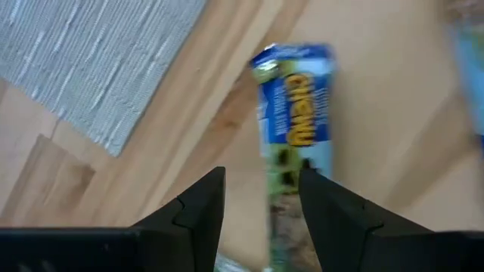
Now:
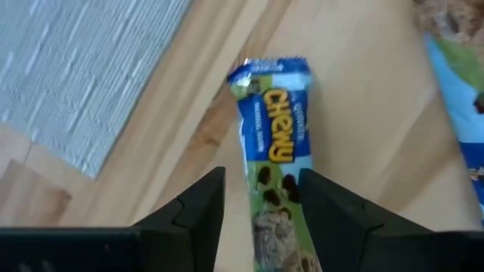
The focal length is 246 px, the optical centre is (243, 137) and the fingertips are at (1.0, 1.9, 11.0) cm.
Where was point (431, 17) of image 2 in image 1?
[456, 8]
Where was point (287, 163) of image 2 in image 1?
[306, 147]
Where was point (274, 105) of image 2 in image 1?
[295, 90]
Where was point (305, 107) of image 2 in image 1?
[326, 93]
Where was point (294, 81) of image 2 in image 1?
[317, 67]
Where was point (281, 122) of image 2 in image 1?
[302, 107]
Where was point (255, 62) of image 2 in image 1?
[279, 47]
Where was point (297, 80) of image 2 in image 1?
[320, 66]
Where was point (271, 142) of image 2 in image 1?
[291, 126]
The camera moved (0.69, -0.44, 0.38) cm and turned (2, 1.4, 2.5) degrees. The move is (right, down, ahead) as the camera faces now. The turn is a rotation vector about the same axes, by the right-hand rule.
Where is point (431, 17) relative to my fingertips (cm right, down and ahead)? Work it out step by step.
Match in image 1: (456, 8)
Lens distortion: small
Corrected for the turn = (456, 8) rotated by (-2, -1.4, -2.5) degrees = (437, 13)
Disparity in x = 437 - 431 = 6 px, too small to triangulate
Depth by eye ~ 10.7 cm
Right of the camera = (x - centre x) * depth / focal length = (431 - 243) * 10.7 / 246 = 8.2 cm
Down from the camera = (y - centre y) * depth / focal length = (17 - 137) * 10.7 / 246 = -5.2 cm
Offset = (right, down, depth) - fingertips = (8.2, -5.2, 10.7) - (1.0, 1.9, 11.0) = (7.2, -7.1, -0.3) cm
Is that point where the fingertips would close? no
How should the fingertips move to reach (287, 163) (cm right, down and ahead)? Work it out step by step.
Match in image 1: (306, 147)
Lens distortion: small
Corrected for the turn = (306, 147) rotated by (-2, -1.4, -2.5) degrees = (300, 153)
Disparity in x = 300 - 287 = 13 px
Pixels from centre = 300 - 243 = 57 px
Depth = (focal length * move right - pixels from centre * move ahead) / disparity = (246 * 0.69 - 57 * 0.38) / 13 = (169.74 - 21.66) / 13 = 148.08 / 13 = 11.4 cm
Right of the camera = (x - centre x) * depth / focal length = (287 - 243) * 11.4 / 246 = 2.0 cm
Down from the camera = (y - centre y) * depth / focal length = (163 - 137) * 11.4 / 246 = 1.2 cm
Offset = (right, down, depth) - fingertips = (2.0, 1.2, 11.4) - (1.0, 1.9, 11.0) = (1.0, -0.7, 0.4) cm
Is that point where the fingertips would close? maybe
